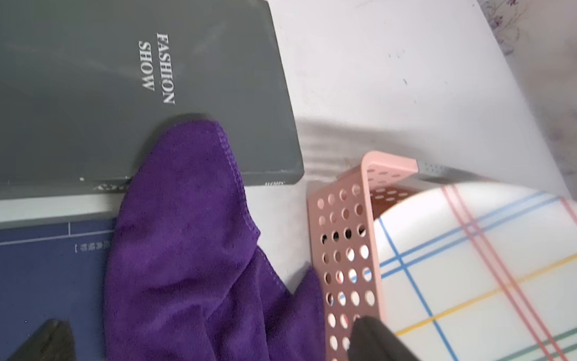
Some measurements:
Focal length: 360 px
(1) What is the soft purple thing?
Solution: A piece of cloth
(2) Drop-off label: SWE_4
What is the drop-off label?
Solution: SWE_4
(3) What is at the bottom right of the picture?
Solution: It is a round white object with coloured crossing lines, possibly a plate.
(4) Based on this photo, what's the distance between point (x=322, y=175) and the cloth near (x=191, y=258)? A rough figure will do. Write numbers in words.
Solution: seventeen centimetres
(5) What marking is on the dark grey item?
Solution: The words "FASHION SHOW" in white
